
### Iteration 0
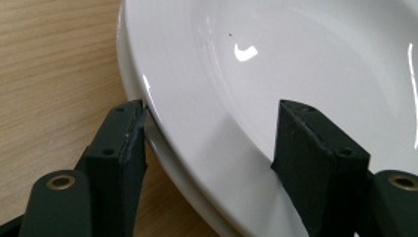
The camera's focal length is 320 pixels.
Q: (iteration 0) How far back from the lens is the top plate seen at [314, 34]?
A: around 19.7 centimeters

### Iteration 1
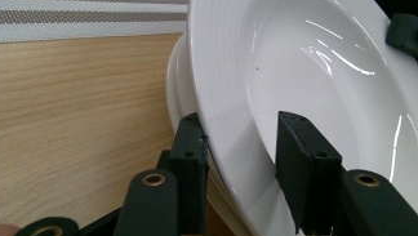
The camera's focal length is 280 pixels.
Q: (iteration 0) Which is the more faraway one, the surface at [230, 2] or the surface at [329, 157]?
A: the surface at [230, 2]
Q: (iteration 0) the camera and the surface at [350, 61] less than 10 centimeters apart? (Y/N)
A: N

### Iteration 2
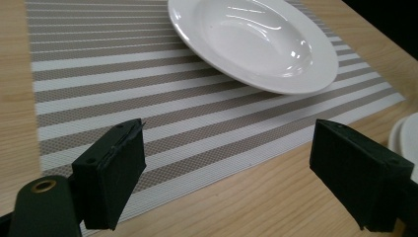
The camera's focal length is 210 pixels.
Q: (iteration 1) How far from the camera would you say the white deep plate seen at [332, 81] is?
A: around 19.0 centimeters
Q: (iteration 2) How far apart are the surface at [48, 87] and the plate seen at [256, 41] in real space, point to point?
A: around 23.7 centimeters
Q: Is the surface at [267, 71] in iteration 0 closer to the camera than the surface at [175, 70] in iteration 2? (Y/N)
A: Y
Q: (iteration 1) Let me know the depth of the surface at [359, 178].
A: around 6.8 centimeters
